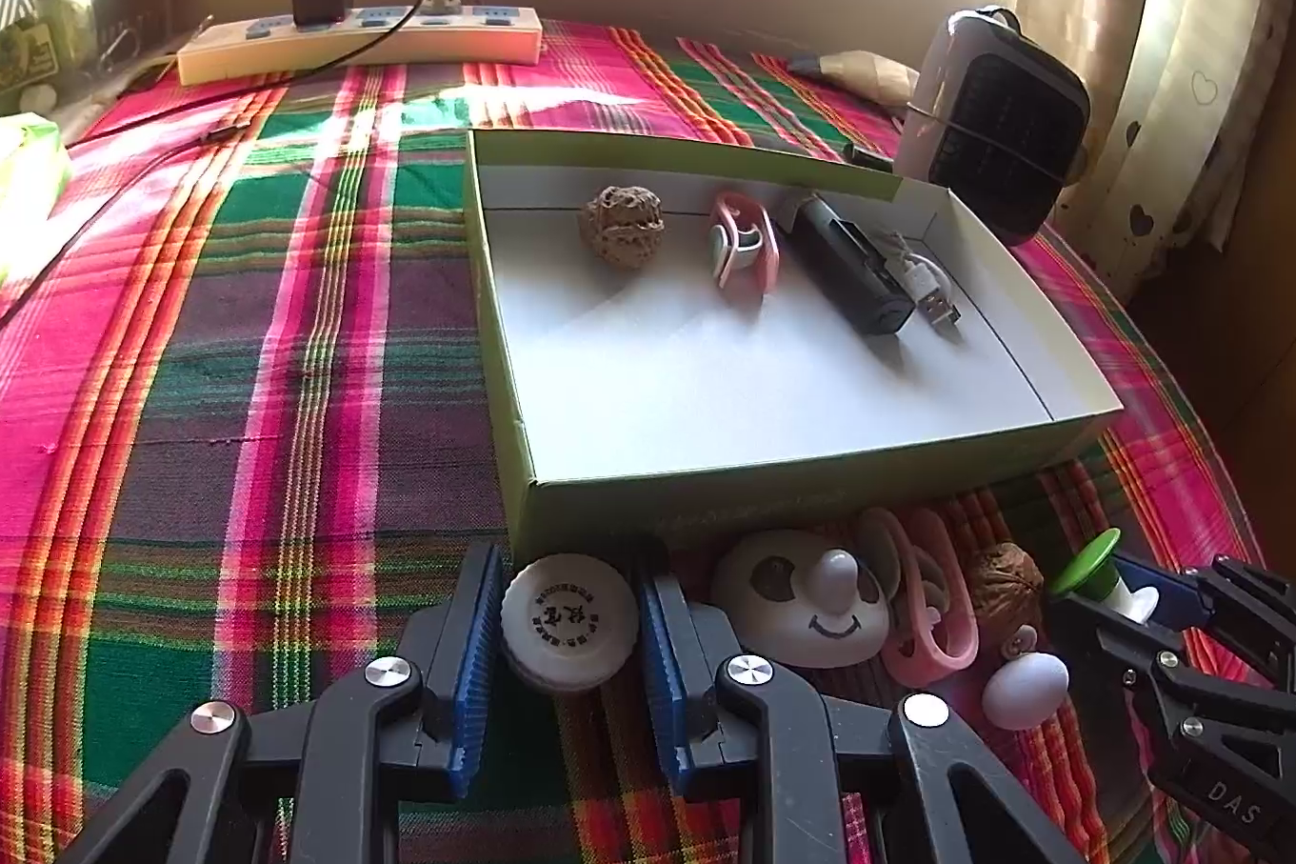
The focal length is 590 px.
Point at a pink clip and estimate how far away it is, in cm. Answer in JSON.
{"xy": [741, 232], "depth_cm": 20.7}
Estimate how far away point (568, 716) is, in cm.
11.2
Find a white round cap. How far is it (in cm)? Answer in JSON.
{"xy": [566, 615], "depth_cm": 10.6}
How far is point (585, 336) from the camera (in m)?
0.18
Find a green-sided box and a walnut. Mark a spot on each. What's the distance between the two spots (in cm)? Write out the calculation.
Green-sided box: at (667, 404), depth: about 16.6 cm
Walnut: at (619, 224), depth: about 18.6 cm
Offset in the image plane: about 6.0 cm
Depth offset = 18.6 - 16.6 = 2.0 cm
Total distance = sqrt(offset in the image plane^2 + depth offset^2) = sqrt(6.0^2 + 2.0^2) = 6.3 cm
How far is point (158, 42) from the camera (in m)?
0.37
